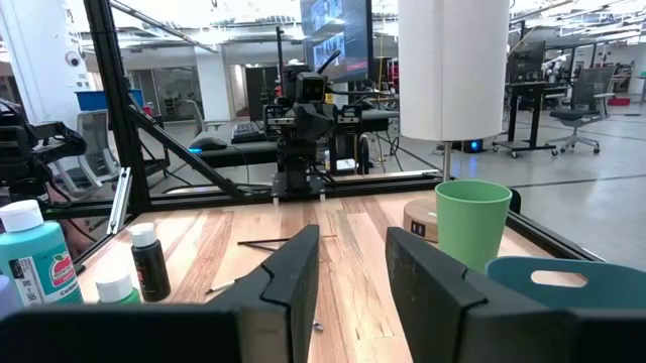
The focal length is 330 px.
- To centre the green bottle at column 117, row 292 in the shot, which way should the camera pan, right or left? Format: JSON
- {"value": "left"}
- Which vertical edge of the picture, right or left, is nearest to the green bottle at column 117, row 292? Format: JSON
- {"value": "left"}
